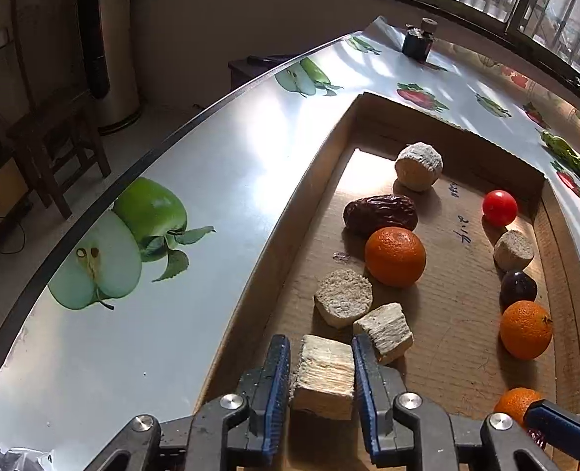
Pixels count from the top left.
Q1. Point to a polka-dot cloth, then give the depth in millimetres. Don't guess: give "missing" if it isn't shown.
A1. missing

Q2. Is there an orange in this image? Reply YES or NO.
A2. YES

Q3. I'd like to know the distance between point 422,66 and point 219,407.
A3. 620 millimetres

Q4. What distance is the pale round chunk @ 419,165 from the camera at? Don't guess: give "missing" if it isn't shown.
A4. 196 millimetres

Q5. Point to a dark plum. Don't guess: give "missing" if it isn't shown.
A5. 517,288

